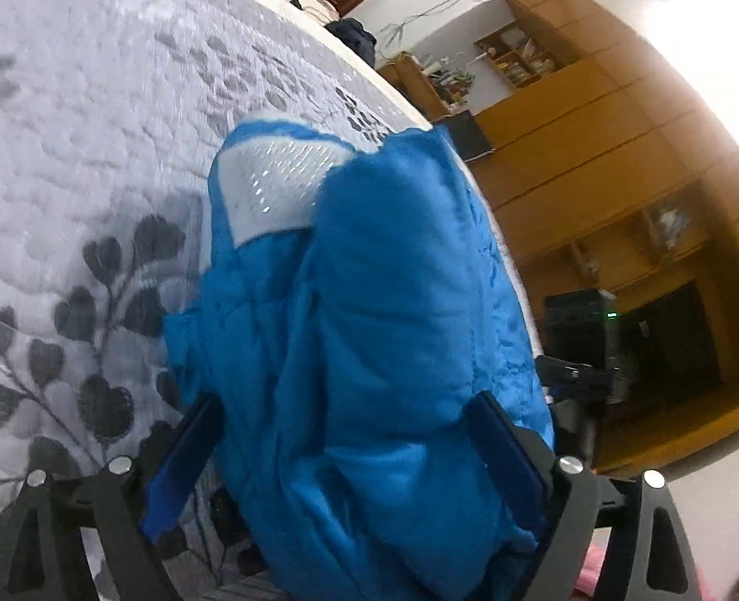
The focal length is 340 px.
1. Depth reading at point (560,471)? [centimetres] No need to be exact. Digits only.
7
2. Compute the depth of point (419,28) in camera coordinates. [centimetres] No need to be exact. Digits only.
230
3. which one is more distant point (485,151) or point (465,344)
point (485,151)
4. Is point (597,310) in front of point (309,479), as seen from the camera? Write 1 for yes and 0 for no.
0
5. Tell me the distance between the camera and point (198,332). [centimetres] No need to be exact. Digits only.
10
6. How much is the distance from point (485,151) to point (465,344)? [centimetres] No need to be exact. Digits only.
209
7. What's the straight distance from point (597,310) over to point (198,332)? [centimetres] No need to be exact. Digits only.
27
